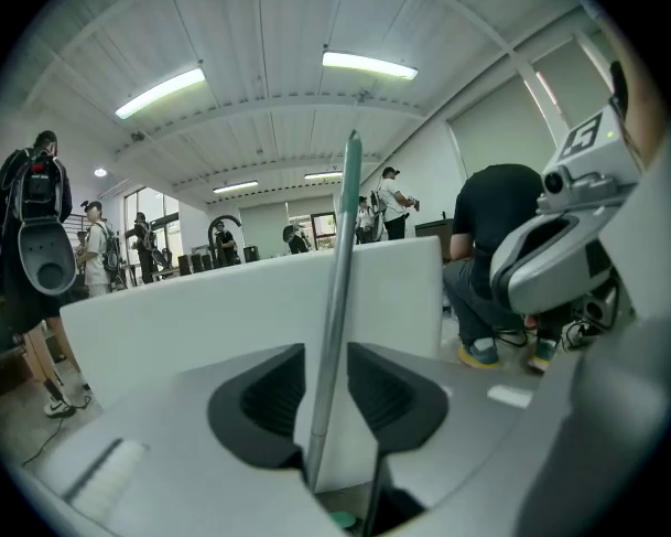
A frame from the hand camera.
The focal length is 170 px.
Operator: Checking: how far is the point at [428, 172] from my camera right now?
[A] 6.0 ft [B] 9.1 ft [C] 13.7 ft
Robot: B
Operator: Determine the distance from the point at [390, 145] to the handle at [339, 272].
[A] 14.5 ft [B] 21.3 ft
Robot: A
Operator: does the point at [331, 259] exceed 0.2 ft in distance from the camera
[A] No [B] Yes
Robot: B
Operator: please estimate depth for the handle at [339, 272]
[A] 0.5 ft [B] 1.4 ft [C] 0.8 ft [D] 0.3 ft
Robot: A
Operator: How far apart are the point at [331, 259] and the point at [236, 174] in real space, point to point?
[A] 3.5 ft [B] 7.1 ft [C] 14.4 ft
Robot: C
Operator: Quick one: the point at [374, 304] nearer the lens than the point at [390, 145]?
[A] Yes [B] No
Robot: A
Operator: How far back from the lens is the point at [287, 211]?
[A] 8.1 ft [B] 27.5 ft [C] 14.9 ft
Robot: C
